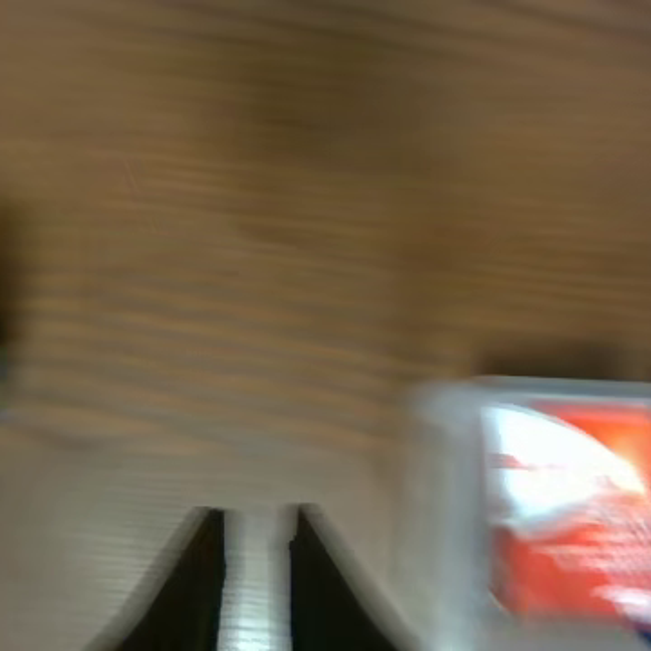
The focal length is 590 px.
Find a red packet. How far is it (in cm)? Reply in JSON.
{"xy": [577, 454], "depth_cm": 24.5}
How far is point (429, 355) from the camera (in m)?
0.27
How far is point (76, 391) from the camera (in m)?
0.27
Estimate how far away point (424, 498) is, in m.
0.27
